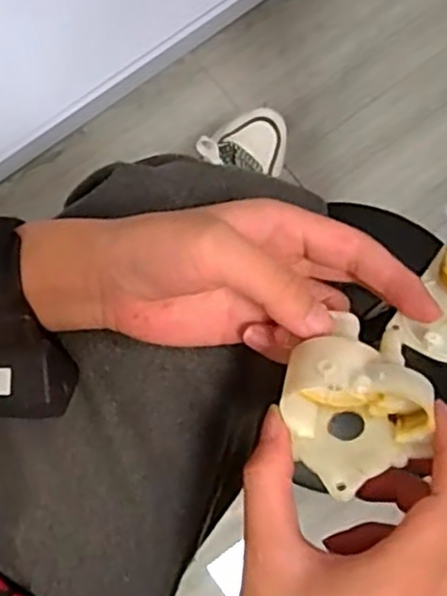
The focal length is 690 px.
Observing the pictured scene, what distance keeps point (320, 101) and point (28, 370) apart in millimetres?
894

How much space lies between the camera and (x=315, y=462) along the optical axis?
28.9cm

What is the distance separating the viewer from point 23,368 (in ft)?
1.006

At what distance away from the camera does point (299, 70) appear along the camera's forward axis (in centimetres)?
111.9

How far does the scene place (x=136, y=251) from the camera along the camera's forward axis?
288 mm

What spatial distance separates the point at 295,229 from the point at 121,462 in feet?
0.457

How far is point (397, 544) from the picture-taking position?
0.815 feet

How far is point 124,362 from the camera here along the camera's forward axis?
33.9cm

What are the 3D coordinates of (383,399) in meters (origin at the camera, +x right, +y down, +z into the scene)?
(0.063, 0.042, 0.286)

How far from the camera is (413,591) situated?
9.62 inches

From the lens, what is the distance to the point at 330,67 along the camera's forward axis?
1.129 metres

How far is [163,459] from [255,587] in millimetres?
92

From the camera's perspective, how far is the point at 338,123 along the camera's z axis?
1092 millimetres

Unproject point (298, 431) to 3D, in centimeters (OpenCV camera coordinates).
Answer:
(3.0, 5.7, 29.4)

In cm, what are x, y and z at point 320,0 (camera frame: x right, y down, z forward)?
(15.3, -48.8, 116.3)
